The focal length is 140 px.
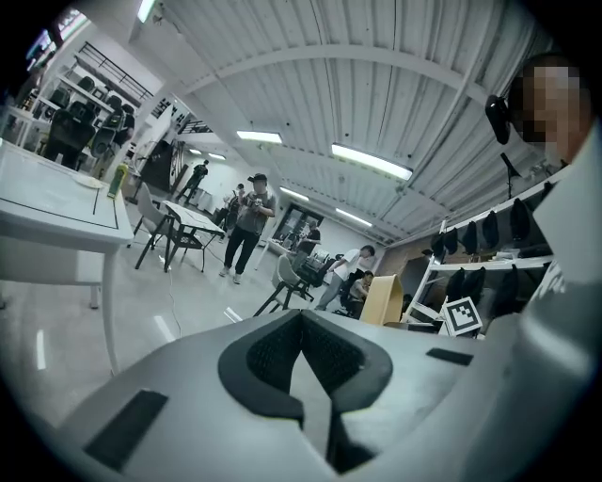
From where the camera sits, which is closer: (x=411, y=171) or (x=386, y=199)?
(x=411, y=171)

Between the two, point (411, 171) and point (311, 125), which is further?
point (311, 125)

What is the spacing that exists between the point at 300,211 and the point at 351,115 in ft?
11.660

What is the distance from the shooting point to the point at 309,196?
15.918ft

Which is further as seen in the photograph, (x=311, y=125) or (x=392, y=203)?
(x=392, y=203)

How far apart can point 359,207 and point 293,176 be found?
2.443m

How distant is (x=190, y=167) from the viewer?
471.0 cm

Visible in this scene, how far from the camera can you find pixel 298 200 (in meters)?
4.939

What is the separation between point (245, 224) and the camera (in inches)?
80.08

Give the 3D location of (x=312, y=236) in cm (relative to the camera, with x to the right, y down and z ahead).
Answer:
(28.3, -9.2, 328.1)

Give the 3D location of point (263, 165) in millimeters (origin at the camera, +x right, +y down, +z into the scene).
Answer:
(-1311, -2705, 4658)

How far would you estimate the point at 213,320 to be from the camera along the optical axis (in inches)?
44.10

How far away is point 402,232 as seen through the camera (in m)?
4.003

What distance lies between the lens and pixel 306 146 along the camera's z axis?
2.824 m

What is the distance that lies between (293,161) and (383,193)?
99.97 inches

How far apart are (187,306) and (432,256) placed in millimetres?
2568

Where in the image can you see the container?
(382, 299)

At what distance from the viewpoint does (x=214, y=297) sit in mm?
1461
